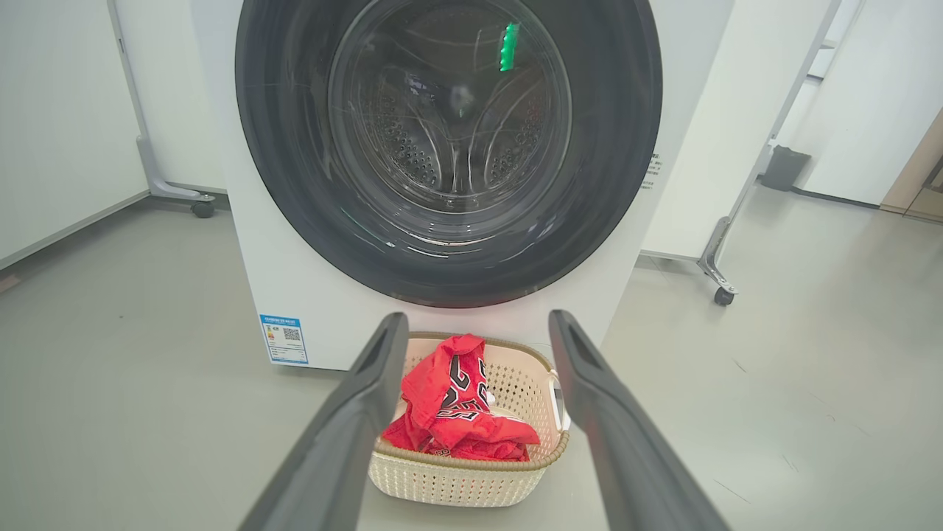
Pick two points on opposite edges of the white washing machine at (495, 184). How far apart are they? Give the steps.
Actual size ≈ 55.0 cm
Opposite edges: (228, 184), (663, 184)
Size in the image = 663 - 228 = 435 px
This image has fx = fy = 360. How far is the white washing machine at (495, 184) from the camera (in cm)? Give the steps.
Depth = focal length × actual size / size in the image = 360 × 55.0 / 435 = 45.5 cm
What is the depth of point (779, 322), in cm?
92.1
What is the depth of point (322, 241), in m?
0.47
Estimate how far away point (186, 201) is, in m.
1.03
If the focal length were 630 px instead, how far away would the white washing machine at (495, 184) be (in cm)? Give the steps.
Depth = focal length × actual size / size in the image = 630 × 55.0 / 435 = 79.7 cm
